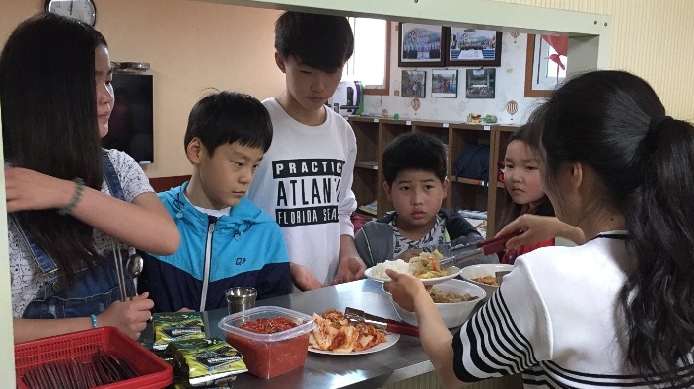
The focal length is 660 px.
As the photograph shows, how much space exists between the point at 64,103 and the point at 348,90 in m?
5.01

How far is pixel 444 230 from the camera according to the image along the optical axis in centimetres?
216

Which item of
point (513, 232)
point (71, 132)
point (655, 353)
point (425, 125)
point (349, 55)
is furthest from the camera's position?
point (425, 125)

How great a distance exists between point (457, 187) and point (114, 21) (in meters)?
2.76

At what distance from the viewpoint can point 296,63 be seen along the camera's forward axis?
194cm

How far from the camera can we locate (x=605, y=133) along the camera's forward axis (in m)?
0.91

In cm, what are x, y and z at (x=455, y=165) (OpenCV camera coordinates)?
(79, -21, 478)

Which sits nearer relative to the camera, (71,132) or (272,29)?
(71,132)

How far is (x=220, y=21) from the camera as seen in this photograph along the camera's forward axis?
5.37 meters

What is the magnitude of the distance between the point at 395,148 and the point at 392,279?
950mm

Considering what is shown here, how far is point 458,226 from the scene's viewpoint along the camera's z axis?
2.14 m

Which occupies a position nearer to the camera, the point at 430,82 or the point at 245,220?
the point at 245,220

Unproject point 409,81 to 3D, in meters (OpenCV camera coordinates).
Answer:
(0.53, -0.96, 5.60)

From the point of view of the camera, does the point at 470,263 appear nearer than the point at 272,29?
Yes

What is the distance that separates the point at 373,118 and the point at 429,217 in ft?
11.8

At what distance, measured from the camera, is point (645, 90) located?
97cm

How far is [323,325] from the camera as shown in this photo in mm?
1263

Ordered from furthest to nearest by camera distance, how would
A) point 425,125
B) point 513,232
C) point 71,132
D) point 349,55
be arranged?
point 425,125 > point 349,55 > point 513,232 > point 71,132

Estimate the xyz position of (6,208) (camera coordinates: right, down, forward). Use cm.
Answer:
(-44, 2, 86)

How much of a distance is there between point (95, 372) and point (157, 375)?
126 mm

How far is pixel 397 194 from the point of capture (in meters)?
2.14

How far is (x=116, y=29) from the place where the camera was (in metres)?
4.79

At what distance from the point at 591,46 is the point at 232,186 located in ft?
3.12
